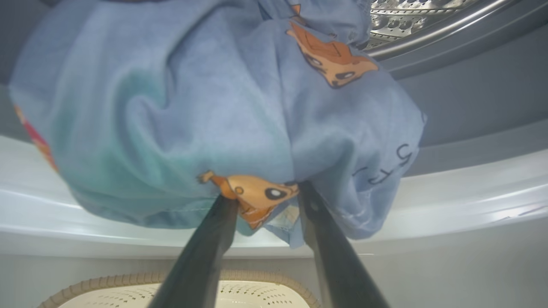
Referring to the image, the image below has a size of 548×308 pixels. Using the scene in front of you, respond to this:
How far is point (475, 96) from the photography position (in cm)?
9.4

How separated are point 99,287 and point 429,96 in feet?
0.97

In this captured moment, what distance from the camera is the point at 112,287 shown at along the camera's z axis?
0.19 metres

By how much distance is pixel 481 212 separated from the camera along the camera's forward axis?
0.440ft

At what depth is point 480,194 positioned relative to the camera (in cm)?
12.7

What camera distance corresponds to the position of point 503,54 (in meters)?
0.09

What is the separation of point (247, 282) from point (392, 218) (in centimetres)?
16.6

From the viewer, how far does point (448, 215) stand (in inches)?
5.55

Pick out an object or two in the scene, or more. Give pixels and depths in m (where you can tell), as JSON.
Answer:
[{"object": "grey gasket", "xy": [471, 85], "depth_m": 0.096}, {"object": "white lip", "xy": [471, 188]}, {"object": "steel drum", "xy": [407, 16]}]

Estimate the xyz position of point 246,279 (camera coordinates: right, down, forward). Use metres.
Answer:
(-0.028, 0.142, 0.226)

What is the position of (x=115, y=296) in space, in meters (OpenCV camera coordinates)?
(-0.148, 0.140, 0.191)

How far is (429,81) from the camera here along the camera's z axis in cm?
11.2

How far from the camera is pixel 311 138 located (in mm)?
72
